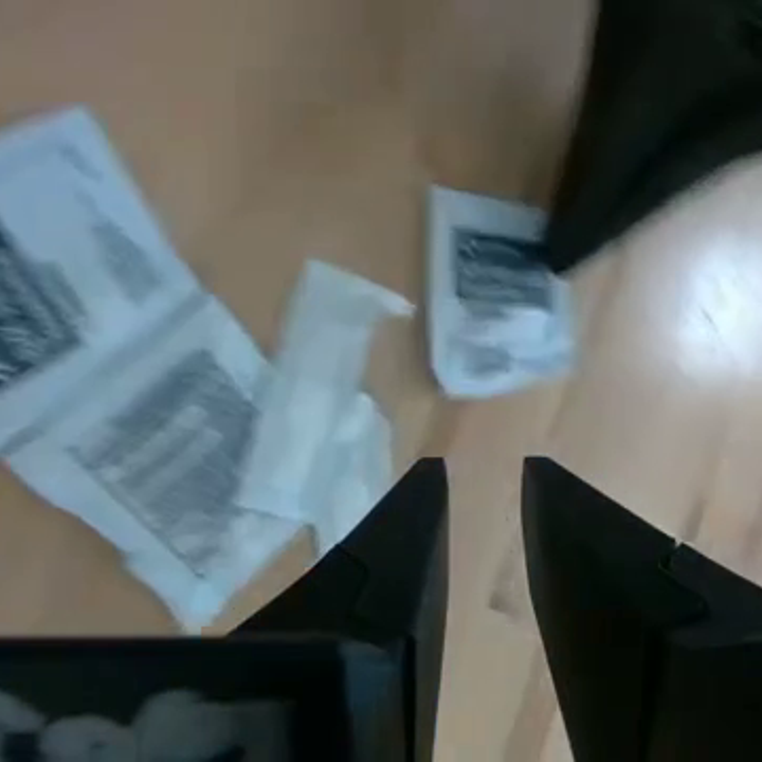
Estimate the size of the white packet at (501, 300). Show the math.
Actual size ≈ 5.5 cm
Edges: (501, 202), (501, 392)
Apparent size = 392 - 202 = 190 px
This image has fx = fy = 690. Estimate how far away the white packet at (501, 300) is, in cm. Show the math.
Distance = focal length * actual size / apparent size = 690 * 5.5 / 190 = 20.0 cm
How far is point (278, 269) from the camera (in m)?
0.162
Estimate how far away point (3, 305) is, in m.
0.130
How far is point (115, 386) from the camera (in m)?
0.142
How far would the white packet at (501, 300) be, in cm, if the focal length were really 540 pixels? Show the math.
Distance = focal length * actual size / apparent size = 540 * 5.5 / 190 = 15.6 cm
